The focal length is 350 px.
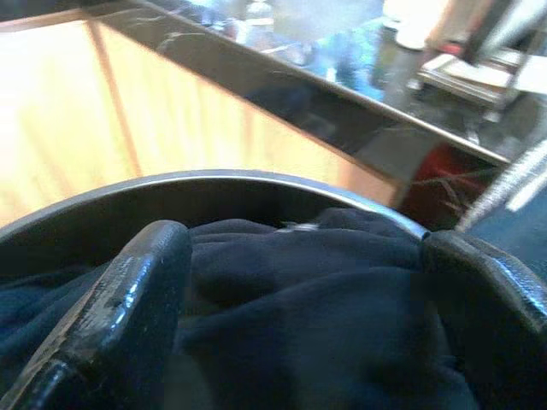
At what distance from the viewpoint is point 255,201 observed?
207mm

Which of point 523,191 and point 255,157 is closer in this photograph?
point 523,191

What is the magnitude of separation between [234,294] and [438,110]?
0.396 metres

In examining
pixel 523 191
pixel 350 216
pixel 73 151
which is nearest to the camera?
pixel 350 216

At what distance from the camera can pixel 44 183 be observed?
0.928 m

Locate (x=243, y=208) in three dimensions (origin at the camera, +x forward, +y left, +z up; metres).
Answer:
(0.210, 0.018, -0.002)

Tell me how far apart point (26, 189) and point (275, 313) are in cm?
104.6

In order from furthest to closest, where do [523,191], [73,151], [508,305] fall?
[73,151] → [523,191] → [508,305]

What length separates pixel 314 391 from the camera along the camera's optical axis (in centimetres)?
8.8

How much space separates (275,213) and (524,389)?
15.5cm

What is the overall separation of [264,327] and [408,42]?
1.849 feet

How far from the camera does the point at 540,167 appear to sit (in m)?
0.336

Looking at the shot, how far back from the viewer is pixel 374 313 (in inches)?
3.77

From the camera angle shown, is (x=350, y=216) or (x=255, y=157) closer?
(x=350, y=216)

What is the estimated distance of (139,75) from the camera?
86.1 cm

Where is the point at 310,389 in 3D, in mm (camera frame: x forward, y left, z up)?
(89, -10, -47)

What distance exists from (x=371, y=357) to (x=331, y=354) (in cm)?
1.0

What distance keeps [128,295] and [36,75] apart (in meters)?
1.075

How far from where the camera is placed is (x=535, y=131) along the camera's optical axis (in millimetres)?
388

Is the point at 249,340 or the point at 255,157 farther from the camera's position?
the point at 255,157

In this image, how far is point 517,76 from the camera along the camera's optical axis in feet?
1.281

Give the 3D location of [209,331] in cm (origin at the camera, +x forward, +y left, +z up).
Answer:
(10.1, 1.9, -3.7)

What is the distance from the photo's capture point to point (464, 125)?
1.294ft
